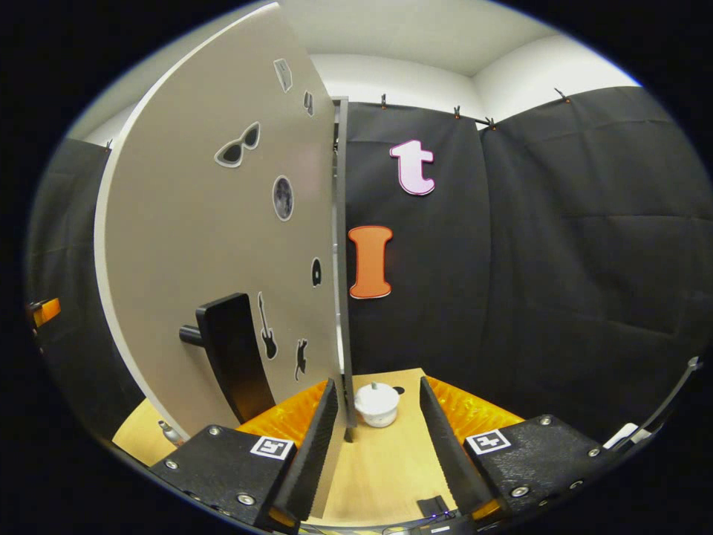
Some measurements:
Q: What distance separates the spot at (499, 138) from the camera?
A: 30.3 cm
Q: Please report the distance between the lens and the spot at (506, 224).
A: 32.0 cm
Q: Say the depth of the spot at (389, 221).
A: 32.8 cm
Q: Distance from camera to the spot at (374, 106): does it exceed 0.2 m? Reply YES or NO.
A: YES
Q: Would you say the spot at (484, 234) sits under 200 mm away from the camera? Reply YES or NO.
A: NO
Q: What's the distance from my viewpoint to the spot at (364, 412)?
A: 19.8 cm
